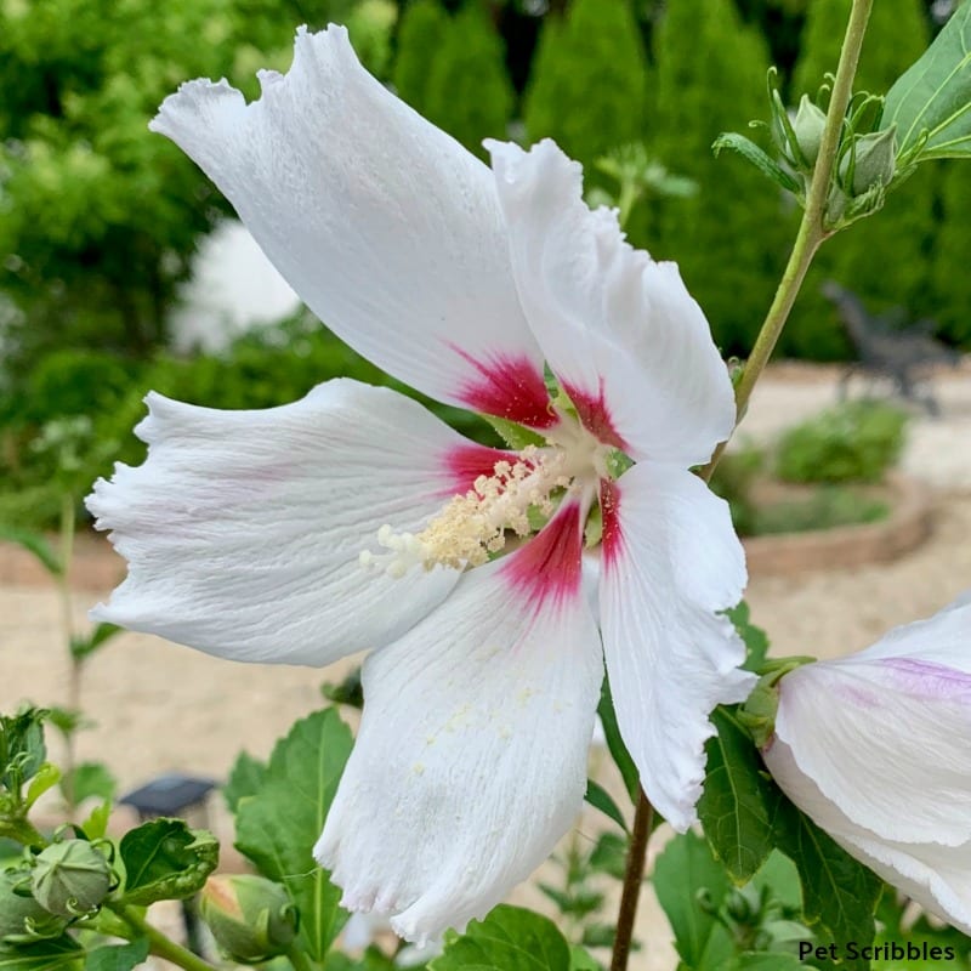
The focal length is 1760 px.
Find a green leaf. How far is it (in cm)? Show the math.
Pixel: (300, 823)
Edge pixels: (300, 721), (312, 959)
Apparent size = √((312 − 300)² + (959 − 721)²) = 238 px
Actual size ≈ 3.4 cm
Distance from the camera = focal length × actual size / apparent size = 1760 × 3.4 / 238 = 25.1 cm
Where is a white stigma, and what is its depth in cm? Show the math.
Pixel: (478, 516)
Edge pixels: (362, 565), (568, 465)
Apparent size = √((568 − 362)² + (565 − 465)²) = 229 px
Actual size ≈ 2.8 cm
Distance from the camera = focal length × actual size / apparent size = 1760 × 2.8 / 229 = 21.5 cm
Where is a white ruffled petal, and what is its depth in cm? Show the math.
Pixel: (471, 743)
Edge pixels: (391, 921), (577, 510)
Apparent size = √((577 − 391)² + (921 − 510)²) = 451 px
Actual size ≈ 5.1 cm
Distance from the camera = focal length × actual size / apparent size = 1760 × 5.1 / 451 = 19.9 cm
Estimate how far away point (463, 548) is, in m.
0.211
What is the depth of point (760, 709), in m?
0.202
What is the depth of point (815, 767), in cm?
19.5
